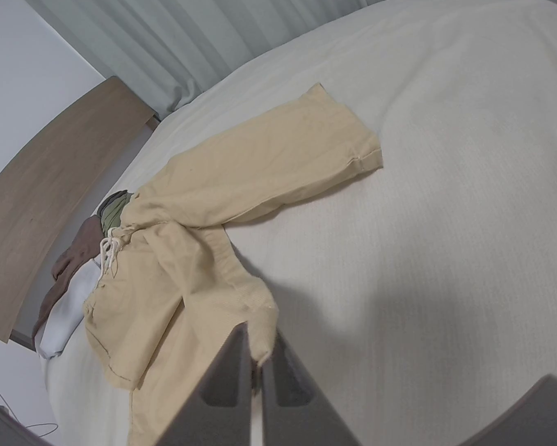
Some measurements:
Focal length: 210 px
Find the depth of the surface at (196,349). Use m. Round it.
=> 0.15 m.
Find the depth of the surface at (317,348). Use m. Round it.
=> 0.11 m.
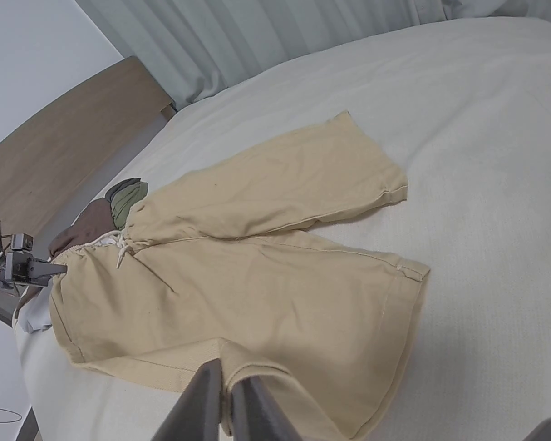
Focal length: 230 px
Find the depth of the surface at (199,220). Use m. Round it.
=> 0.28 m.
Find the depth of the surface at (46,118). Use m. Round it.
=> 0.69 m.
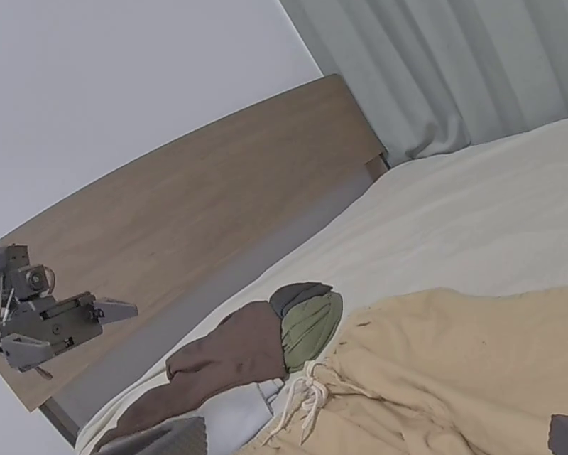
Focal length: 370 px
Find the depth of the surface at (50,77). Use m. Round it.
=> 1.02 m.
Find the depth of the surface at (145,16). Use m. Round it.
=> 1.18 m.
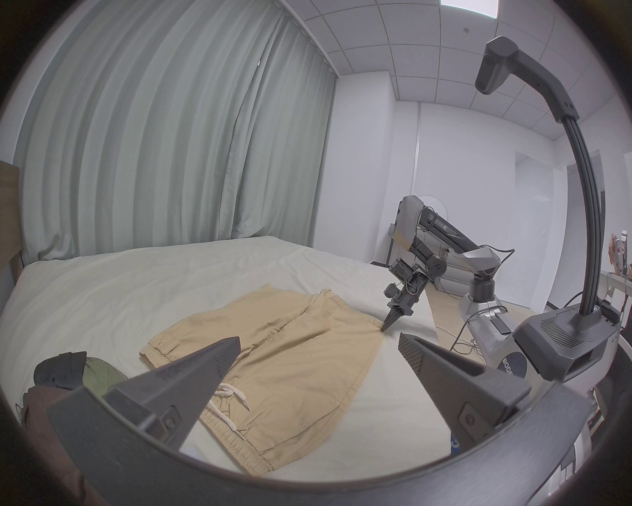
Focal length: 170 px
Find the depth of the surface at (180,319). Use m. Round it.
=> 0.35 m.
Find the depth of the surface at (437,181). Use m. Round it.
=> 2.07 m.
